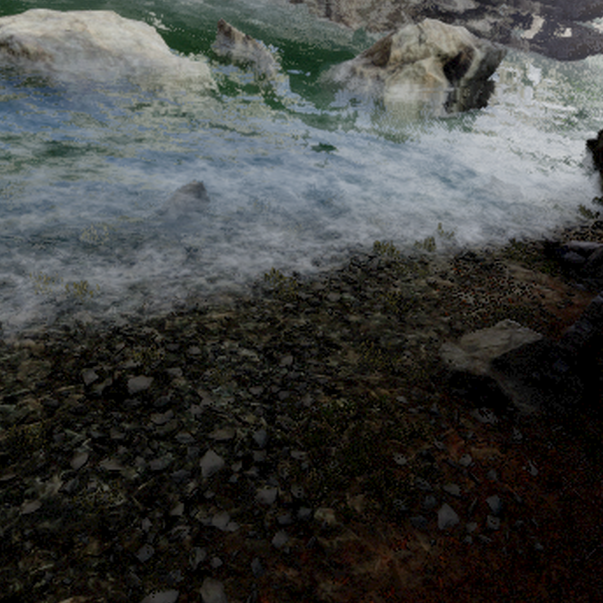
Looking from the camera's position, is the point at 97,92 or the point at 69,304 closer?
the point at 69,304

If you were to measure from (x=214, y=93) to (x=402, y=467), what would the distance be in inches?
554

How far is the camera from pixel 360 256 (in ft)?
31.0

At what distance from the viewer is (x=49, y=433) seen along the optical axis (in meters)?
5.38

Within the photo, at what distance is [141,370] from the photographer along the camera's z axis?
6281 millimetres

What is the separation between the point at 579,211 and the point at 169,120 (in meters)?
11.0

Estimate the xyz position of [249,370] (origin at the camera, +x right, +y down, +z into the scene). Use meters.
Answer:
(-0.55, 0.73, 6.36)

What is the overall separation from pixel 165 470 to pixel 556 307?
6.19 m

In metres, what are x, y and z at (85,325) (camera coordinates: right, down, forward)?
(-2.58, 0.24, 7.01)

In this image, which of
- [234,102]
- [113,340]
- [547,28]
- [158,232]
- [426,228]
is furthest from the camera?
[547,28]

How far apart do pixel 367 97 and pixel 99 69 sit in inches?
346

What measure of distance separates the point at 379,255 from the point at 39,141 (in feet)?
26.7

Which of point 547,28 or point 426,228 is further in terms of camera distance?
point 547,28

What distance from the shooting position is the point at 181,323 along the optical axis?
718 centimetres

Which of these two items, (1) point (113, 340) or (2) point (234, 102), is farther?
(2) point (234, 102)

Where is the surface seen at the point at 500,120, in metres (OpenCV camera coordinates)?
(8.49, -7.76, 22.67)

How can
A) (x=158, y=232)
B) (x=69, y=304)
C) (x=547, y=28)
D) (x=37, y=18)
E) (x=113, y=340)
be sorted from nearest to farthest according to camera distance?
(x=113, y=340)
(x=69, y=304)
(x=158, y=232)
(x=37, y=18)
(x=547, y=28)

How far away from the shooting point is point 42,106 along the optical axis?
13.5 m

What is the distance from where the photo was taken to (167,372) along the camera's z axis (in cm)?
625

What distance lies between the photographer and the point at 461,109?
23.0 m

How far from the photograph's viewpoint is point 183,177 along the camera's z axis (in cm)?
1232

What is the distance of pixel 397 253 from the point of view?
9704 millimetres

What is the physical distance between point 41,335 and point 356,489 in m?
4.10
